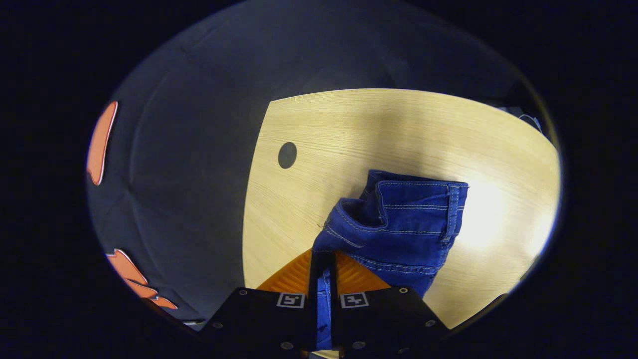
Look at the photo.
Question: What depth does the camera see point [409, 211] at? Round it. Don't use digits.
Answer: Fifteen centimetres

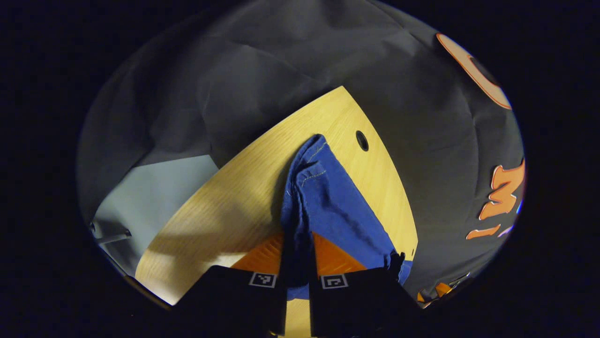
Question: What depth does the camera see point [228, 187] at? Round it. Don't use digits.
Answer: Twelve centimetres

